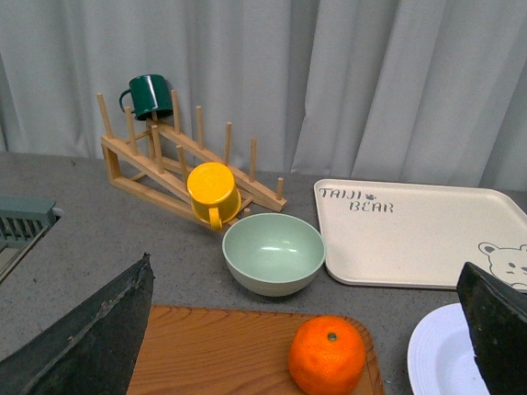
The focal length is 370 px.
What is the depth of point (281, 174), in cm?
75.8
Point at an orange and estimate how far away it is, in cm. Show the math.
Pixel: (326, 356)
Edge pixels: (291, 340), (360, 374)
Size in the image = sqrt((360 - 291)**2 + (374 - 340)**2) = 77 px
Real size ~ 6.9 cm
Distance = focal length * real size / size in the image = 370 * 6.9 / 77 = 33.2 cm
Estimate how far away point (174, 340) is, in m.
0.40
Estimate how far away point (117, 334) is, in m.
0.08
